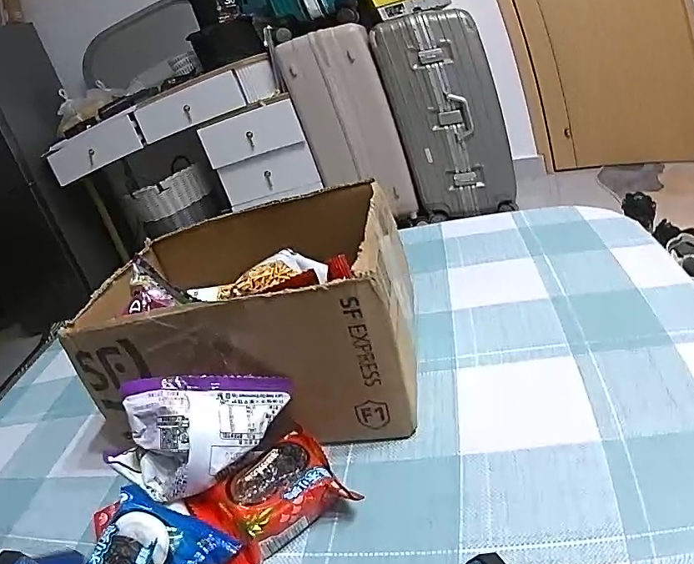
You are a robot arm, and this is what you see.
[INFO] viewer distance to the point at (309, 451) (centimeters): 23.9
[INFO] the point at (379, 464) distance from viewpoint (centimeters): 25.9
[INFO] depth to the point at (410, 431) (centimeters): 27.0
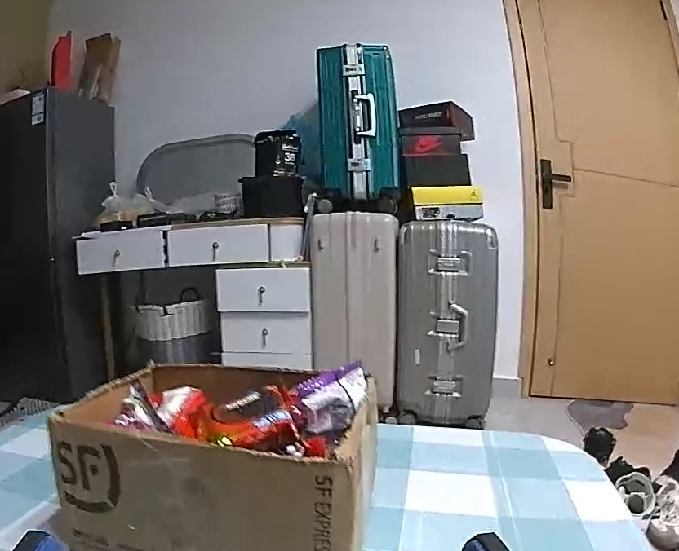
[INFO] viewer distance to the point at (609, 143) (centimeters): 205.1
[INFO] the point at (547, 548) distance from viewpoint (centimeters): 30.7
[INFO] depth to the point at (649, 415) (centimeters): 191.8
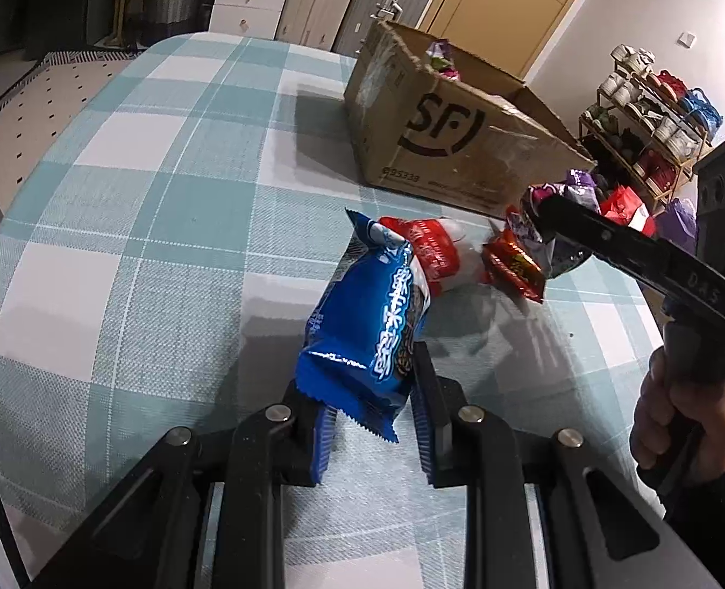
[INFO] viewer distance to the point at (440, 344) (centimeters): 19.1
[INFO] the point at (332, 128) distance from viewpoint (centimeters): 27.8
[INFO] depth to the point at (185, 83) (centimeters): 24.7
